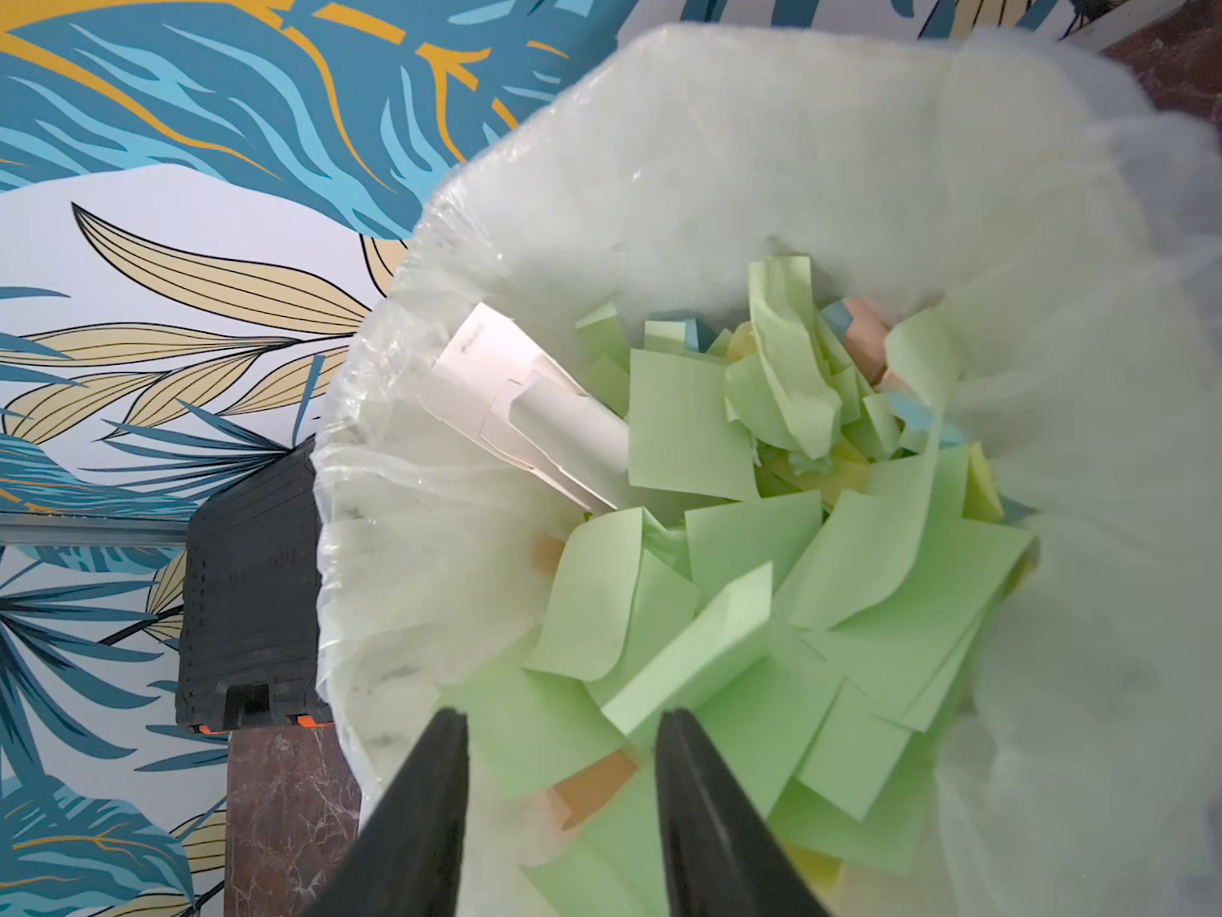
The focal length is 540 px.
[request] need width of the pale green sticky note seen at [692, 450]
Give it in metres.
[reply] 0.049
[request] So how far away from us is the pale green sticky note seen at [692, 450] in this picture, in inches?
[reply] 8.4
